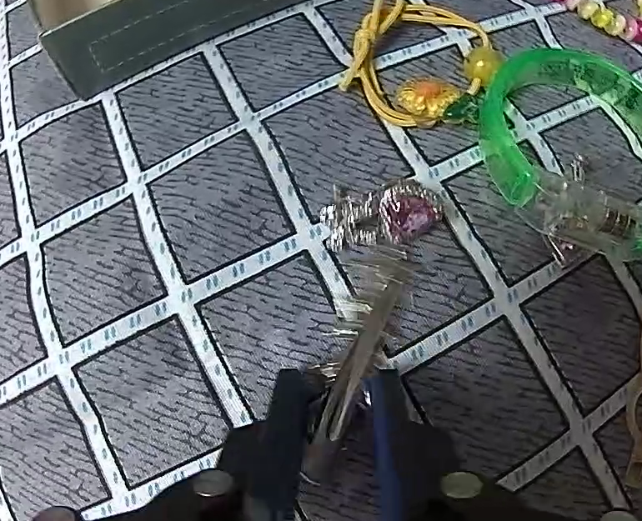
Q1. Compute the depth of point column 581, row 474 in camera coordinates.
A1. about 12 centimetres

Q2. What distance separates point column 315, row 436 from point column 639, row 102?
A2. about 15 centimetres

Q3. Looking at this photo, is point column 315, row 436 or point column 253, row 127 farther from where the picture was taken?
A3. point column 253, row 127

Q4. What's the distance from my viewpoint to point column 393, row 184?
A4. about 15 centimetres

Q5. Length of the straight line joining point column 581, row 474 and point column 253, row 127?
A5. about 14 centimetres

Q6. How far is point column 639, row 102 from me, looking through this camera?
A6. about 15 centimetres

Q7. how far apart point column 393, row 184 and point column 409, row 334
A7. about 4 centimetres

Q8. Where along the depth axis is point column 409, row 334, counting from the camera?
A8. about 13 centimetres

